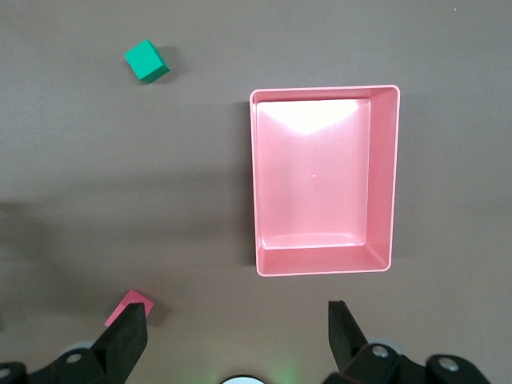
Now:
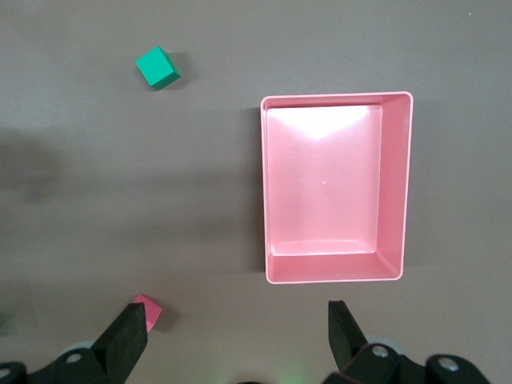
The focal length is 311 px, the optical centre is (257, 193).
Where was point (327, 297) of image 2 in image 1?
[318, 289]
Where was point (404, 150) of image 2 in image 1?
[391, 143]
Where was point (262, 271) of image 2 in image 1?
[253, 264]
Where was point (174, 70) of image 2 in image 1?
[163, 64]
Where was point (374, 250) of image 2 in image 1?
[363, 243]
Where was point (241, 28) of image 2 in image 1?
[230, 22]
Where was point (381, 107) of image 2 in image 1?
[369, 101]
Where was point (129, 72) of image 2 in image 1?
[117, 66]
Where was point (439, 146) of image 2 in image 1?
[426, 139]
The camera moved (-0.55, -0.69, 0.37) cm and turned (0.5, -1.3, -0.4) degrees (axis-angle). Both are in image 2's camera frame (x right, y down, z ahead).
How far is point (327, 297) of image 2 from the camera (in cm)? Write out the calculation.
Same point in image 1: (318, 289)
Lens distortion: small
Without the rotation = (318, 289) rotated by (-0.5, 1.3, 0.4) degrees = (325, 293)
Shift in y = 293 - 297 = -4 px, too small to triangulate
Estimated depth ≈ 66.4 cm
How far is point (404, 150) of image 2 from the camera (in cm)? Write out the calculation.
Same point in image 1: (391, 143)
Lens distortion: small
Without the rotation = (391, 143) rotated by (-0.5, 1.3, 0.4) degrees = (400, 146)
Shift in x = 400 - 404 = -4 px, too small to triangulate
Estimated depth ≈ 51.4 cm
